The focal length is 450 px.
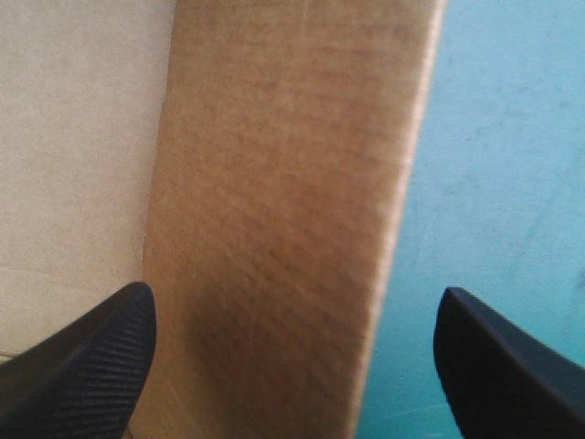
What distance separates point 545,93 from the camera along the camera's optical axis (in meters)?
0.180

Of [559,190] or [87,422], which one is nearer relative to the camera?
[87,422]

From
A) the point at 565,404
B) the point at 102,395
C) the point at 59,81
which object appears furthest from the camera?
the point at 59,81

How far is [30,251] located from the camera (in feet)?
0.596

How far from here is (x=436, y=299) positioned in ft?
0.627

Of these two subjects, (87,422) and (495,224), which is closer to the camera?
(87,422)

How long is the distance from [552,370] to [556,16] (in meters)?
0.149

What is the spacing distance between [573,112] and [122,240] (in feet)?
0.614

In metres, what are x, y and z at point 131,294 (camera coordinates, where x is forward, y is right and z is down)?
(0.109, -0.038, 0.023)

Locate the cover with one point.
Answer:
(283, 183)

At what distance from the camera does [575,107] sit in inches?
7.12

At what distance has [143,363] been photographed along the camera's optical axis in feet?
0.372

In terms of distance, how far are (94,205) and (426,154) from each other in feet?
0.438

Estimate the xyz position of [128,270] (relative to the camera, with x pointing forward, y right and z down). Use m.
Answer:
(0.184, -0.066, 0.029)

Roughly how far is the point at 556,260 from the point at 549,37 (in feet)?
0.295

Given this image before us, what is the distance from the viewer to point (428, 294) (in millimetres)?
191

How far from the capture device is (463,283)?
19.0cm

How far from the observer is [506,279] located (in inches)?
7.51
